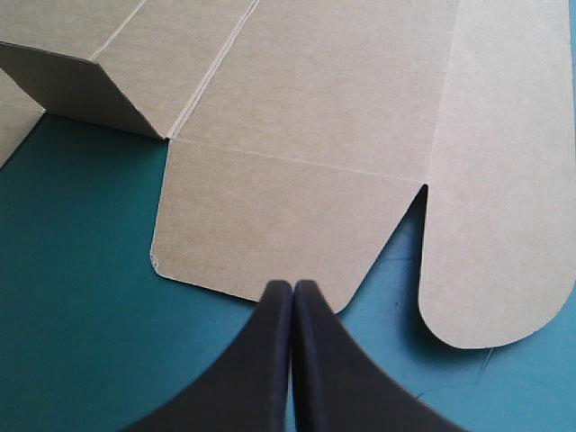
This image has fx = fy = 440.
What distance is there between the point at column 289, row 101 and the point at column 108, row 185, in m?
0.141
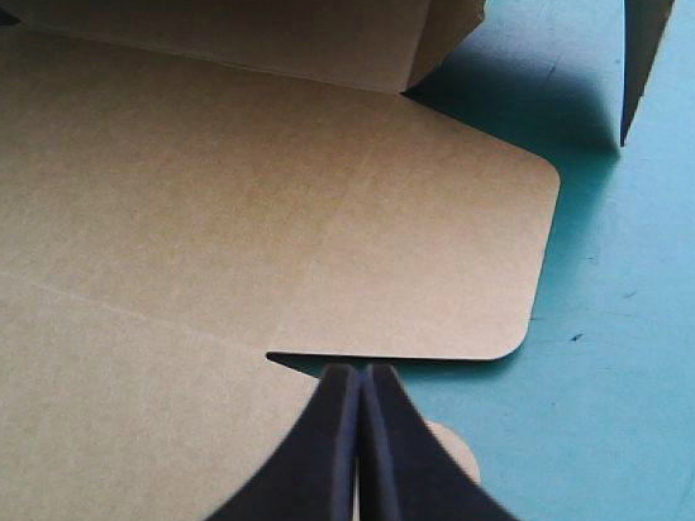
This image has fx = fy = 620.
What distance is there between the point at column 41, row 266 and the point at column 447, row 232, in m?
0.190
